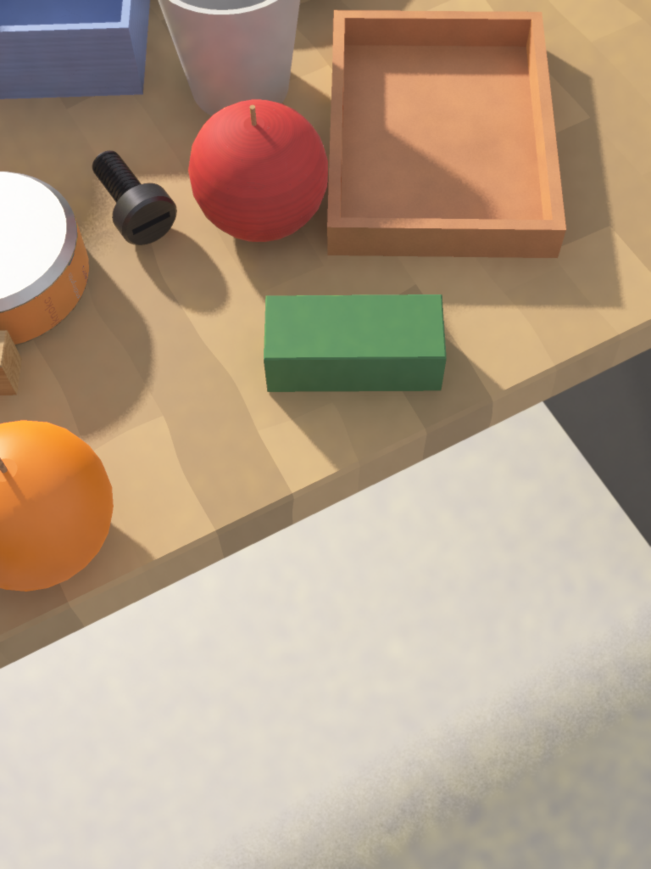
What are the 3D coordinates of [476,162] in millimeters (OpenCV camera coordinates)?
(79, -141, 532)

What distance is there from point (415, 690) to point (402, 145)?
0.77m

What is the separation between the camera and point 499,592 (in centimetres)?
122.1

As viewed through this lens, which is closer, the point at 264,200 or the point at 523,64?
the point at 264,200

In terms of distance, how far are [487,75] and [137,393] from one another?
0.27m

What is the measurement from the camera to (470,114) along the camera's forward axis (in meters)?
0.55

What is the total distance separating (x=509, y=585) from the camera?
4.021 ft

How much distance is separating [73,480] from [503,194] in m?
0.27

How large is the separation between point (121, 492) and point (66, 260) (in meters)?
0.11

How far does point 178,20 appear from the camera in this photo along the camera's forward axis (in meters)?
0.49

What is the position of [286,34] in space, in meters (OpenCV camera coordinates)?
(-0.020, -0.200, 0.511)

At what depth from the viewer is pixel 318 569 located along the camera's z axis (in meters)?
1.24

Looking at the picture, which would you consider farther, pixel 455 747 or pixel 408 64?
pixel 455 747

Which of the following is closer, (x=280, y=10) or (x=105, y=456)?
(x=105, y=456)

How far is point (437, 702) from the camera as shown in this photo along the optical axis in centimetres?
116.0

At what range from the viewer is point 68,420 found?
465 millimetres

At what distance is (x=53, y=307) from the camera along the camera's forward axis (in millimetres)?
475
